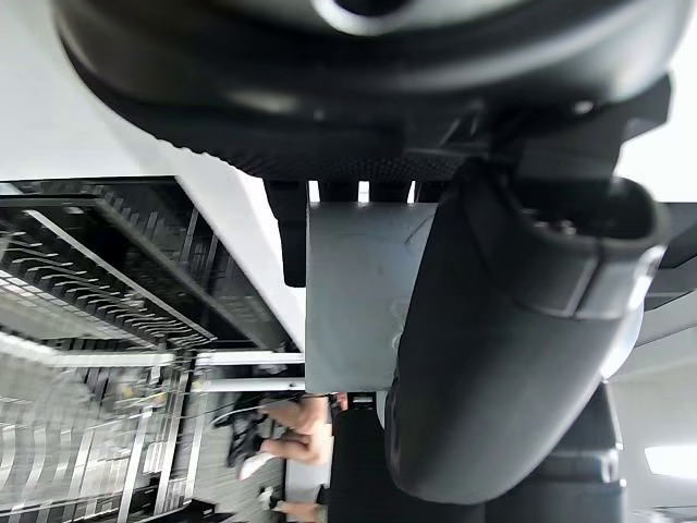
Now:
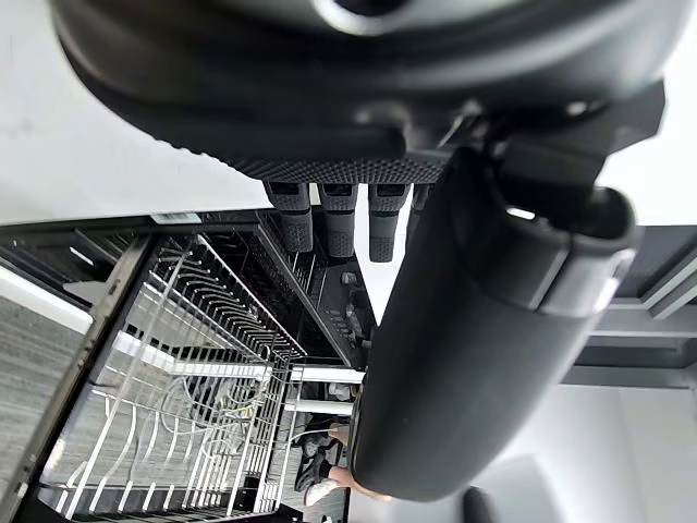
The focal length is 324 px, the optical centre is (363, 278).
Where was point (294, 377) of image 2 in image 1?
[201, 363]
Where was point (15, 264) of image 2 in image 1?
out of view
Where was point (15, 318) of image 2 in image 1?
out of view
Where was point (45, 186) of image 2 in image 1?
out of view
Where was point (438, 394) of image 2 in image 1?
on the gripper
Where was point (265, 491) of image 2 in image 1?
[166, 490]
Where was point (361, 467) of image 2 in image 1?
on the gripper
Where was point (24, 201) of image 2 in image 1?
out of view
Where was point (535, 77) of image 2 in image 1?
on the gripper
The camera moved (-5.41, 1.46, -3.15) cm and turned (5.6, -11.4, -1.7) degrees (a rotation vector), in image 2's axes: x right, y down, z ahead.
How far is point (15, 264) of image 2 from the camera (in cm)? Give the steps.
In image 1: out of view, so can't triangulate
Depth by eye ≈ 52.4 cm
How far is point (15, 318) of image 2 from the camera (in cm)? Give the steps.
In image 1: out of view, so can't triangulate
Depth by eye ≈ 63.7 cm
